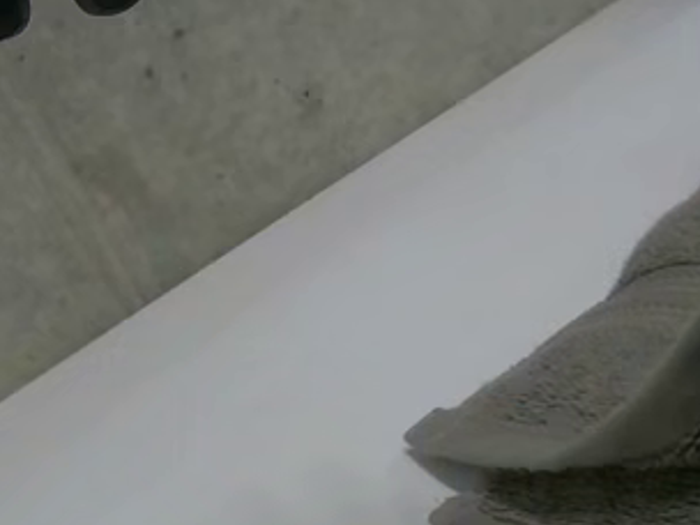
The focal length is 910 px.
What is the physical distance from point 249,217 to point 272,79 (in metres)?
0.116

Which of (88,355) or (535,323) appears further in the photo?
(88,355)

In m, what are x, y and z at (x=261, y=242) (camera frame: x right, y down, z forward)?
(-0.070, -0.015, 0.723)

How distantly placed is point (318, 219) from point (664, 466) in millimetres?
465

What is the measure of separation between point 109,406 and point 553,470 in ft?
1.085

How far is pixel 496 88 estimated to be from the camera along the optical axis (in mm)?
828

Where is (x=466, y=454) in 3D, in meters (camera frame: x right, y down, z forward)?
(0.041, 0.067, 0.312)

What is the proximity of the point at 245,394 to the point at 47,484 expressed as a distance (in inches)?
4.57

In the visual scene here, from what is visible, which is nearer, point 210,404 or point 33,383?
point 210,404

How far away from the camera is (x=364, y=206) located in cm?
67.5

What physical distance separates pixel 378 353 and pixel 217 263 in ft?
1.034

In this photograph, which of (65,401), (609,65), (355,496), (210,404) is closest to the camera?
(355,496)

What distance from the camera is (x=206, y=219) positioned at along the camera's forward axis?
2.407ft

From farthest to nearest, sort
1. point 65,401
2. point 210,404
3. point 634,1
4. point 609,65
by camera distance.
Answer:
point 634,1, point 609,65, point 65,401, point 210,404

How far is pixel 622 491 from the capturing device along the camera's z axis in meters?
0.263

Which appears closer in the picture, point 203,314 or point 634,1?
point 203,314

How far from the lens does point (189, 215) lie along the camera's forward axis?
2.381 ft

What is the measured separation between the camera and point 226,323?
575 millimetres

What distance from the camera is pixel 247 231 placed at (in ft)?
2.457

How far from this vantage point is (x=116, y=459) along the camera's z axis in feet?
1.510

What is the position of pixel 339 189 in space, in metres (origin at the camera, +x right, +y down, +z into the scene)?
(-0.008, -0.059, 0.750)

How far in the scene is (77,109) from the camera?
2.227 ft

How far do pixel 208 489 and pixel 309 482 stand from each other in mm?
56
